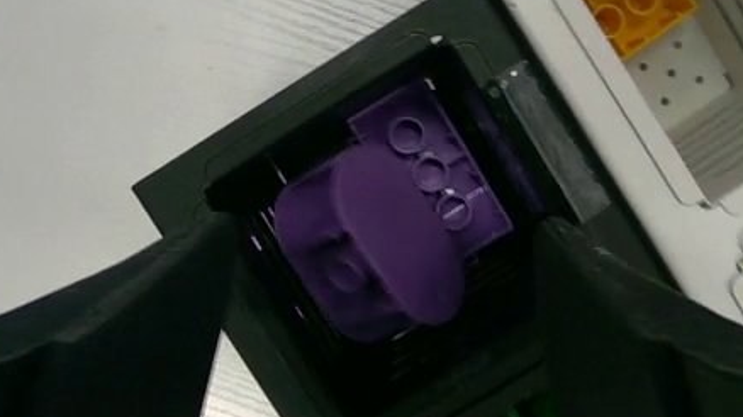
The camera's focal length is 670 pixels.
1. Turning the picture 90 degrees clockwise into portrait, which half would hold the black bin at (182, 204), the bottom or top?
top
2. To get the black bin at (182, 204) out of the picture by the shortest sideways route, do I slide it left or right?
left
